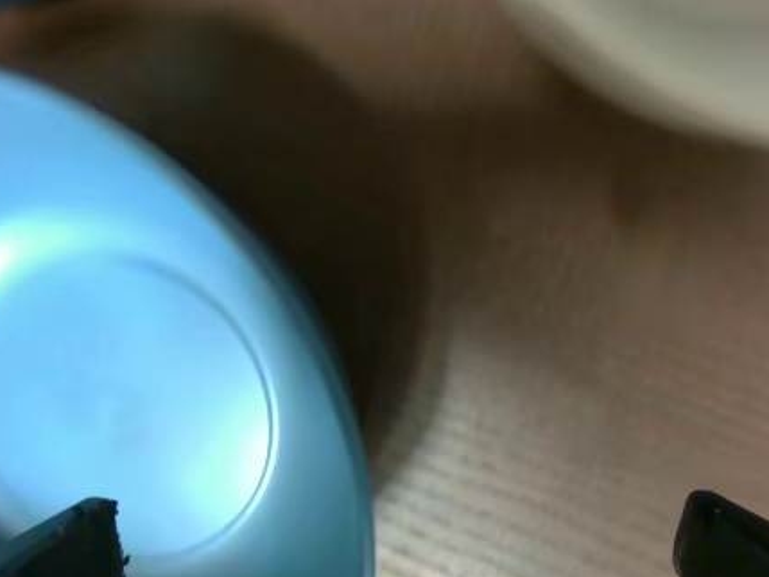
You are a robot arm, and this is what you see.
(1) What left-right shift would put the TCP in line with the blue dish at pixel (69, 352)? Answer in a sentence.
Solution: Compared with the fingertips, the blue dish at pixel (69, 352) sits off to the side by 9.2 cm to the left.
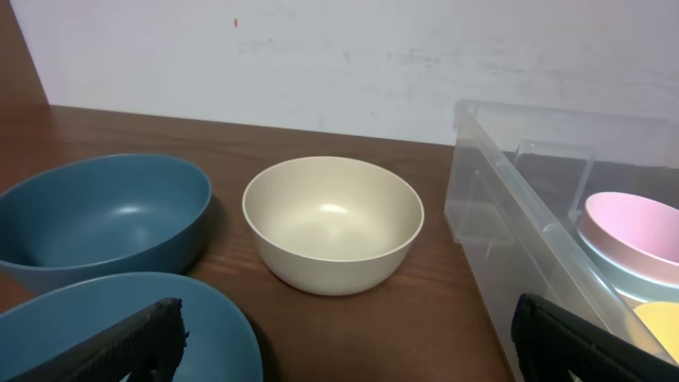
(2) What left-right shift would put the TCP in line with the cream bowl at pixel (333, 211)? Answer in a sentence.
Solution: Compared with the fingertips, the cream bowl at pixel (333, 211) sits off to the side by 1.0 cm to the left.
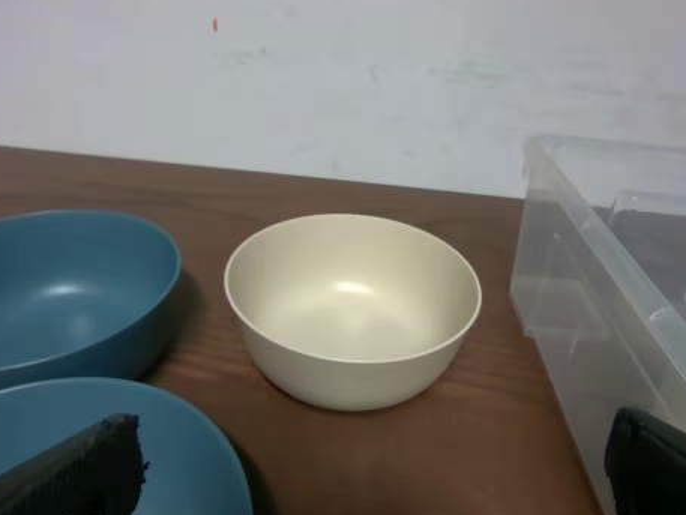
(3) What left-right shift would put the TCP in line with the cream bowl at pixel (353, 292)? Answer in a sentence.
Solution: Compared with the fingertips, the cream bowl at pixel (353, 292) sits off to the side by 1.0 cm to the left.
